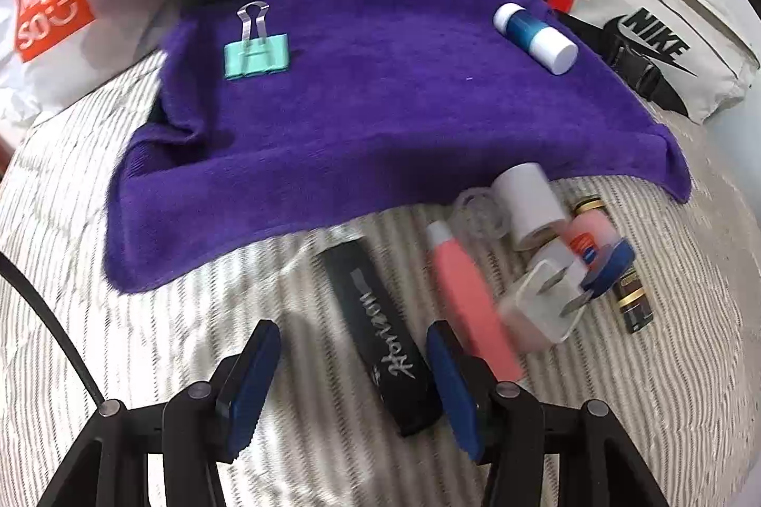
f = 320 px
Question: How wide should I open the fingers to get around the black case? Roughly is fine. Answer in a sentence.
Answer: That'd be about 2 centimetres.

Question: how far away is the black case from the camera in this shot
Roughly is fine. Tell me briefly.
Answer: Maybe 11 centimetres.

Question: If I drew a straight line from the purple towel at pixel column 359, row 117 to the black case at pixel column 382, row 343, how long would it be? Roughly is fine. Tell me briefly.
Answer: approx 12 centimetres

